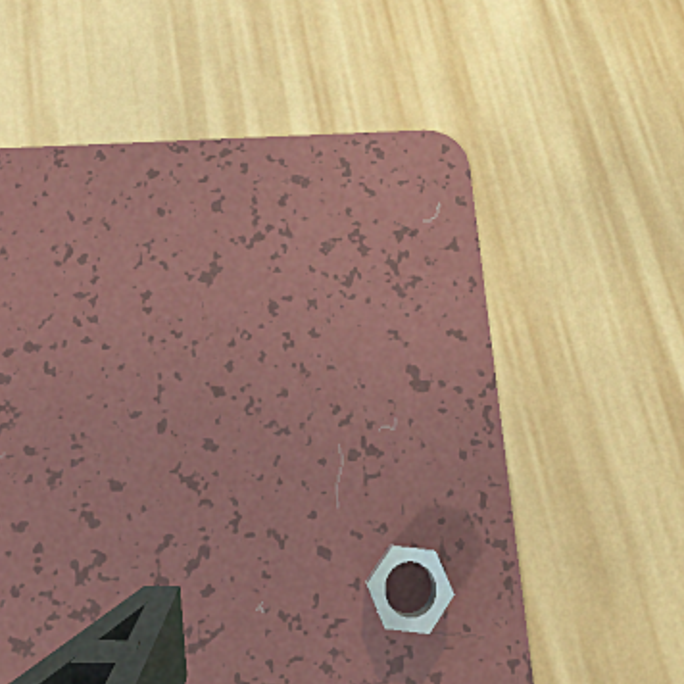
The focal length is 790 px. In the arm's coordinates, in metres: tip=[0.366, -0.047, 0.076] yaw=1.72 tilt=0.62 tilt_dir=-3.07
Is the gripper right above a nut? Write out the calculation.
Nut: at (431, 608)
Where the gripper would land if it went straight down: (396, 583)
Offset right in the picture ≈ 0.006 m
Offset up in the picture ≈ -0.005 m
Picture right, in the arm's axes = (cos(yaw), sin(yaw)) = (cos(1.72), sin(1.72)) = (-0.149, 0.989)
Picture up, in the arm's axes = (-sin(yaw), cos(yaw)) = (-0.989, -0.149)
Move = offset right × picture right + offset up × picture up = 0.006 × (-0.149, 0.989) + (-0.005) × (-0.989, -0.149) = (0.004, 0.007) m
New position = tip + move = (0.366, -0.047) + (0.004, 0.007) = (0.370, -0.040) m
Length of the move = √(0.004² + 0.007²) = 0.008 m
Lined up (within 0.02 m)? 0.008 < 0.02, so yes
